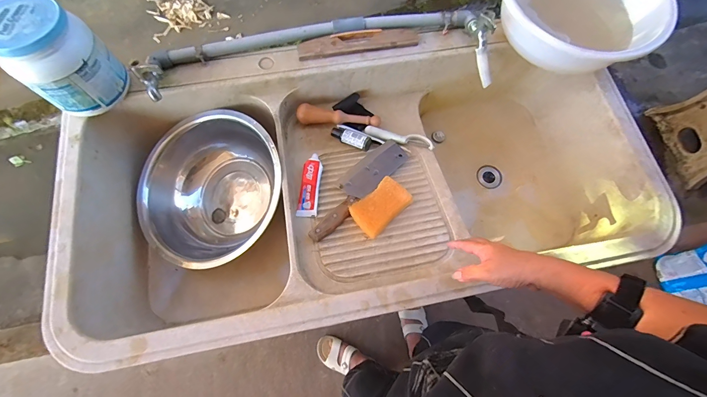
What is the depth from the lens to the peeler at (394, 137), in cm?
73.3
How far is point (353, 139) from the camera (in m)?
0.71
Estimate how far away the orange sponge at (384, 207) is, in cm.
62.2
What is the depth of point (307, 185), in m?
0.66
